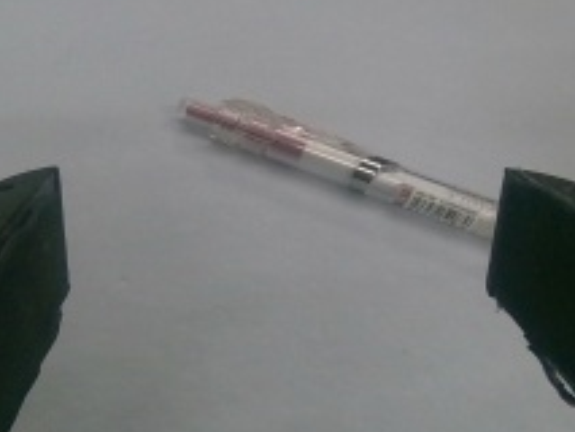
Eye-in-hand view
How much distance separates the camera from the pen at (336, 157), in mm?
176 mm.
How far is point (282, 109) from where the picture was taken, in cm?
19.0 cm.
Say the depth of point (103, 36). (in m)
0.186 m.
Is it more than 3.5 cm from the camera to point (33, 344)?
Yes.
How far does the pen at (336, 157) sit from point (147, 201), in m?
0.057 m.
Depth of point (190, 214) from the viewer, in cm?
15.9 cm.
